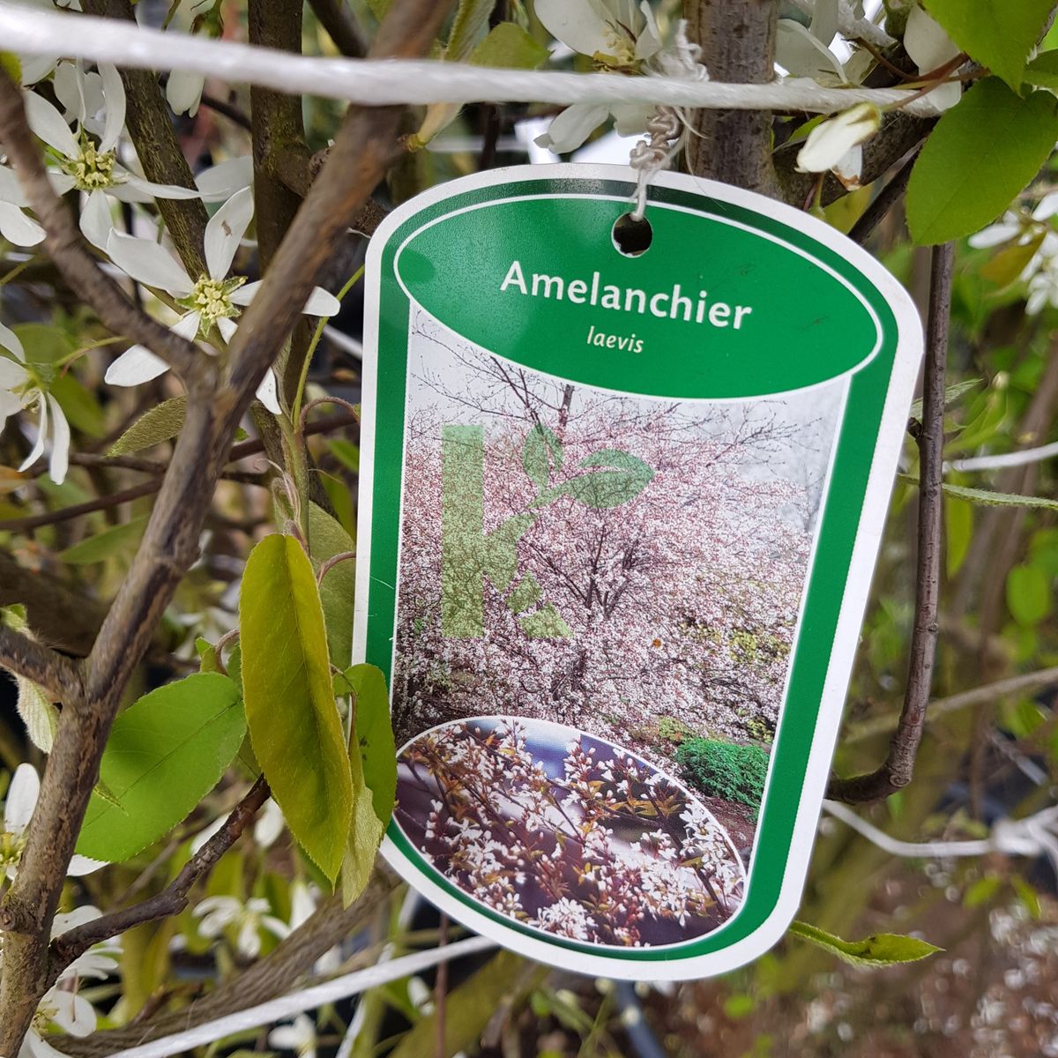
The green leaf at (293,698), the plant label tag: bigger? the plant label tag
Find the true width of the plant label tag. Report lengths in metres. 0.081 meters
